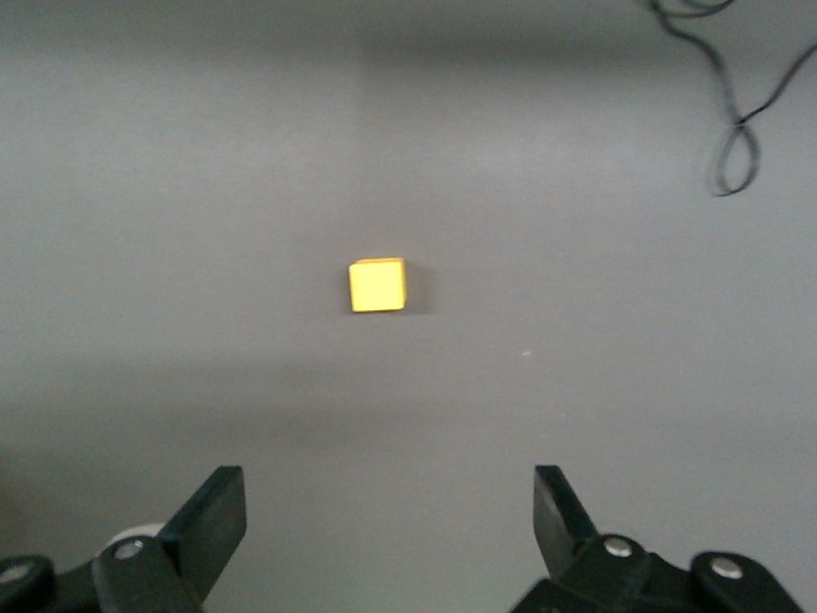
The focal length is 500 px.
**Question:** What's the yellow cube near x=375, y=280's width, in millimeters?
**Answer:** 57 mm

